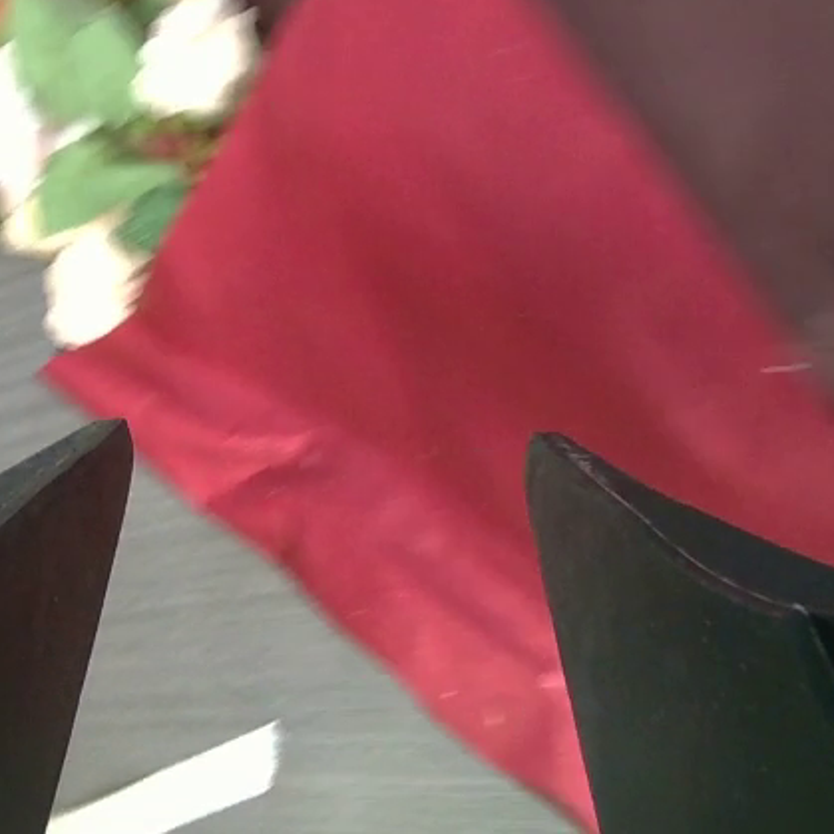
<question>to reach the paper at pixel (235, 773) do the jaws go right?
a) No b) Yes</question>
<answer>a</answer>
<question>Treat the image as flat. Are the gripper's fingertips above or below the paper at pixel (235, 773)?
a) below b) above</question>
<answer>b</answer>
